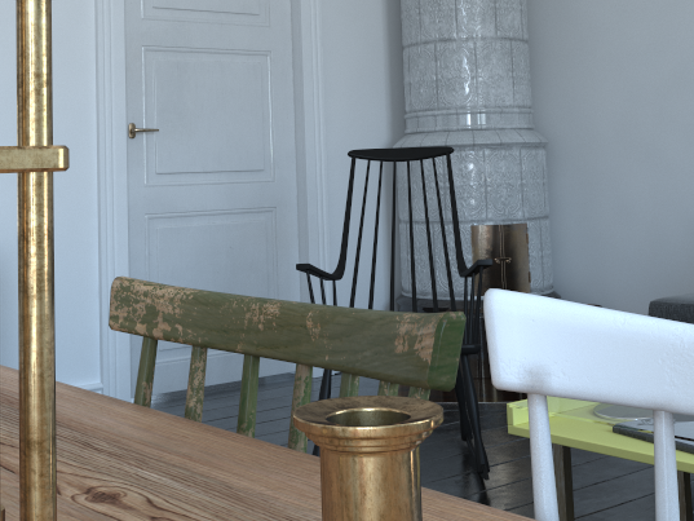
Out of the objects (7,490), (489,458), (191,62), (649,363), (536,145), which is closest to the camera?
(649,363)

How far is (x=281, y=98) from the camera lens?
524 cm

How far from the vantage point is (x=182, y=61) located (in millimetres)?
4904

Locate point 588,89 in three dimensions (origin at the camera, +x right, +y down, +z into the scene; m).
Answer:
(1.13, -0.79, 5.29)

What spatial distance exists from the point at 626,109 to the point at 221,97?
71.8 inches

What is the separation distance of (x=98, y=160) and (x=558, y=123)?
2.21m

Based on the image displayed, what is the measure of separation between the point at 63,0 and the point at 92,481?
13.0 ft

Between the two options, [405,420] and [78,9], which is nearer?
[405,420]

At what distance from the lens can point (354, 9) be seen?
5.43m

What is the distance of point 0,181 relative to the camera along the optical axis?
4.37 metres

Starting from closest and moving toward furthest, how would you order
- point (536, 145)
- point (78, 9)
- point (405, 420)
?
point (405, 420)
point (78, 9)
point (536, 145)

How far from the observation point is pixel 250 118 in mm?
5141

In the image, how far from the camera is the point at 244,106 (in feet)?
16.8

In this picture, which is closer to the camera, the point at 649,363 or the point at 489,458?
the point at 649,363

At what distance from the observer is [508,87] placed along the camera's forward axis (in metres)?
5.19

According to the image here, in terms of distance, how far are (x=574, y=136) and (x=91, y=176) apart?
7.42 ft

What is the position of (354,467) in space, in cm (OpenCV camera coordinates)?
(0, 4, 24)

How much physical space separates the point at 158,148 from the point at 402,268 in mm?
1332

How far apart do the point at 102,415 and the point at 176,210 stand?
3945 mm

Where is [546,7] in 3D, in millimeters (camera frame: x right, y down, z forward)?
(970, -1220, 5437)

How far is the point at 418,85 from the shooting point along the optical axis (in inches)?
208

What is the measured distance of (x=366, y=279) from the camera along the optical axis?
5.54 metres
